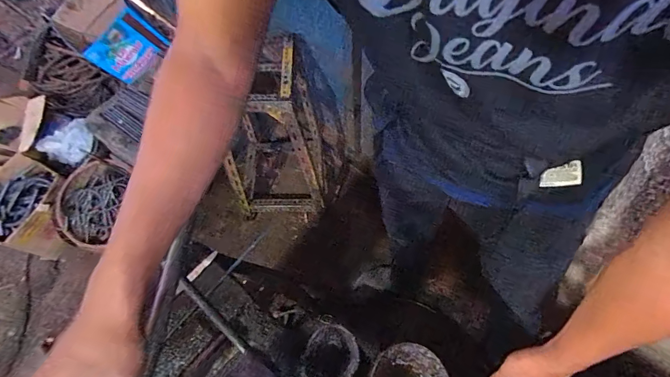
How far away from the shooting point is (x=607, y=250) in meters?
0.900

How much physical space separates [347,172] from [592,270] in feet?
2.925

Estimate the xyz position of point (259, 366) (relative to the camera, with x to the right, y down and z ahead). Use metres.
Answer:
(-0.104, 0.246, 0.500)

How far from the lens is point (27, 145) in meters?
1.407

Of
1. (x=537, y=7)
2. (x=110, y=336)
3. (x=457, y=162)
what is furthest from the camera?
(x=457, y=162)

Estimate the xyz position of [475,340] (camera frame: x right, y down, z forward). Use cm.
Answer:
(44.9, 48.7, 115.7)

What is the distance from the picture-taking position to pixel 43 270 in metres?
1.385

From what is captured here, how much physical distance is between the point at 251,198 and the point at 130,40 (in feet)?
2.703

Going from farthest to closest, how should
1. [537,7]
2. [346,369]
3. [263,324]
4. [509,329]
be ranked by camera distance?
1. [509,329]
2. [263,324]
3. [346,369]
4. [537,7]

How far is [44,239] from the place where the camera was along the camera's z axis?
1331 mm

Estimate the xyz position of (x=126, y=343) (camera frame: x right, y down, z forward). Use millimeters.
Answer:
(-155, 116, 270)

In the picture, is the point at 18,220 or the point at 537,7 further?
the point at 18,220

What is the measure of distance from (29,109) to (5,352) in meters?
0.907

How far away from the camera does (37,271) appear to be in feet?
4.509

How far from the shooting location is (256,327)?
0.611m

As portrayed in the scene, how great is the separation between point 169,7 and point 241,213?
3.175 feet

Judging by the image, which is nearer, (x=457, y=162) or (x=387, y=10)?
(x=387, y=10)

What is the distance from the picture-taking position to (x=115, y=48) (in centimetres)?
149.5

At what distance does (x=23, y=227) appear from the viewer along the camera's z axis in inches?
50.93

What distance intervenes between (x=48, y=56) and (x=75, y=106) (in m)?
0.267

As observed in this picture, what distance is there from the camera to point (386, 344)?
114.5 centimetres

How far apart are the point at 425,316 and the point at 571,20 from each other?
3.722 ft

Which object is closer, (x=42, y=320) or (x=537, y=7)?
(x=537, y=7)
